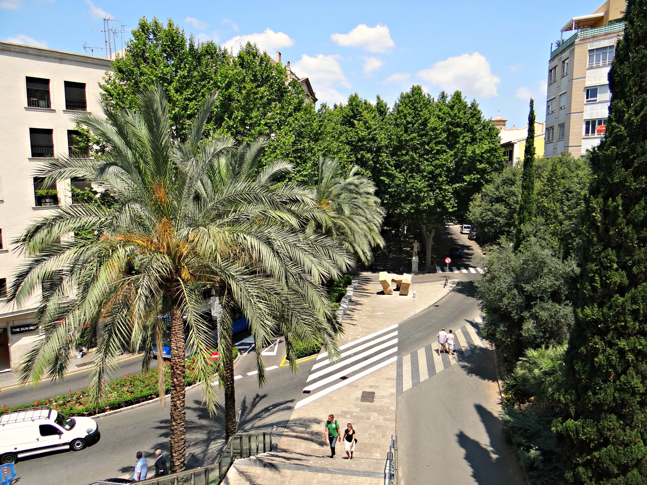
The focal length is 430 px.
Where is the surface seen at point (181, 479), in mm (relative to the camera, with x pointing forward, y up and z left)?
(9867, -5380, 3224)

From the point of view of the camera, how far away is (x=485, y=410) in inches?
650

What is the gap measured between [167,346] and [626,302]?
20707mm

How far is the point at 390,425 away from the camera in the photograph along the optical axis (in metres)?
15.2

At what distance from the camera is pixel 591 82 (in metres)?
36.6

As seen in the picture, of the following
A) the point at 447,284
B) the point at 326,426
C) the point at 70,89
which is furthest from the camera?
the point at 447,284

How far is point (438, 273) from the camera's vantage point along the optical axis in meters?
41.1

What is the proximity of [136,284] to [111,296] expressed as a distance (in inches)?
26.9

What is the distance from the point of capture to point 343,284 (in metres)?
32.8

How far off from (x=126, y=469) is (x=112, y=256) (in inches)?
356

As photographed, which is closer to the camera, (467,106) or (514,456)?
(514,456)

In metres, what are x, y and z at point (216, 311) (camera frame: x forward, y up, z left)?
(19.88, -3.17, 4.91)

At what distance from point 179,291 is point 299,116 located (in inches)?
778

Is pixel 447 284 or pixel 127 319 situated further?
pixel 447 284

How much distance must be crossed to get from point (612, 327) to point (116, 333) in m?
9.79

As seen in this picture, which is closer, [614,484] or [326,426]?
[614,484]

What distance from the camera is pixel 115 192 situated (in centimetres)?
1037

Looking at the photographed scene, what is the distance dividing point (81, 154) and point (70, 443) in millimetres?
13945

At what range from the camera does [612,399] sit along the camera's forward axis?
8.41 meters

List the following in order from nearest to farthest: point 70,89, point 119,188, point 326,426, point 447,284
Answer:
point 119,188 → point 326,426 → point 70,89 → point 447,284

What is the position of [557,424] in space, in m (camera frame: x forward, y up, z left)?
(9.27, -3.89, -4.99)

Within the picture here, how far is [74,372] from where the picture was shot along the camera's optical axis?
22.5 m

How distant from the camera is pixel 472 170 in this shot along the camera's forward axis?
3931 centimetres
